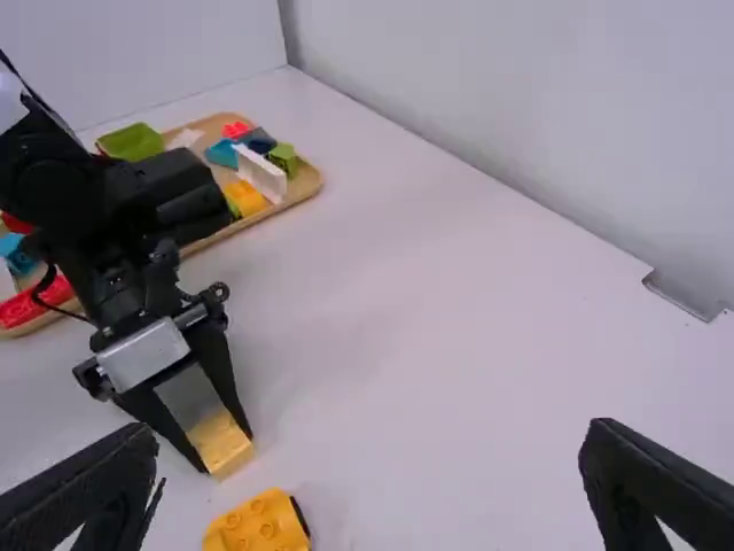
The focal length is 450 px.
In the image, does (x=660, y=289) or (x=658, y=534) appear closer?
(x=658, y=534)

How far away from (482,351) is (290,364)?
0.16 metres

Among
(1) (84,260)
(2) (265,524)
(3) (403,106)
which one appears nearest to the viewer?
(2) (265,524)

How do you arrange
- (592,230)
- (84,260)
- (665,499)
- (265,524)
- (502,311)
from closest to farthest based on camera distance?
1. (665,499)
2. (265,524)
3. (84,260)
4. (502,311)
5. (592,230)

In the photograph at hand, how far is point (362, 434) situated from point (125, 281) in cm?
19.7

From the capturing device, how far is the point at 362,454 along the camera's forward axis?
1.061ft

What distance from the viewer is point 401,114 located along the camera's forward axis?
689mm

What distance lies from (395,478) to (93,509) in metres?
0.26

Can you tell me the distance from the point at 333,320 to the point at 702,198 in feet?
1.15

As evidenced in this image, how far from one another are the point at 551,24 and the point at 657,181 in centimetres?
18.7

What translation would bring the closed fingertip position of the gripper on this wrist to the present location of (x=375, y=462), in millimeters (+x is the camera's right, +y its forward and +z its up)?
(4, 224, -94)

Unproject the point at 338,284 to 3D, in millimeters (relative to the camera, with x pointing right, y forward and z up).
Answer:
(-29, 443, -3)

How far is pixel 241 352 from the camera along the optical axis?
0.39 m

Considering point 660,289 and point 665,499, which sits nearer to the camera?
point 665,499

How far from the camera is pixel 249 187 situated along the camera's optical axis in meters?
0.53

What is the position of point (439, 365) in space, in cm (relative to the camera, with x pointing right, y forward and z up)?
(5.9, 37.3, -7.0)

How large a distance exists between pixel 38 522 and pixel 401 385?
0.31 meters

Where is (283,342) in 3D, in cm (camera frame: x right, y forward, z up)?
(-7.4, 39.5, -5.4)

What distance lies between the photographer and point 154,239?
31.9 centimetres

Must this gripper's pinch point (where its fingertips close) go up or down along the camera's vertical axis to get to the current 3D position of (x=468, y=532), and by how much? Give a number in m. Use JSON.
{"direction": "down", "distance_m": 0.125}

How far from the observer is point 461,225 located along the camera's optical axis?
1.639 ft

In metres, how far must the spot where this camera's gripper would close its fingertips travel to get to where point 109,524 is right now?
0.05

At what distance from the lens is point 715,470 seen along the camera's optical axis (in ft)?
1.00

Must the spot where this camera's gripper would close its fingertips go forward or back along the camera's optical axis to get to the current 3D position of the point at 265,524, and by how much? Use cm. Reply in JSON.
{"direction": "forward", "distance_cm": 17.1}

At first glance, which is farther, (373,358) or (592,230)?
(592,230)

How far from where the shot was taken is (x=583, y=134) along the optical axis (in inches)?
18.40

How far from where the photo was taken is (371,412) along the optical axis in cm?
34.5
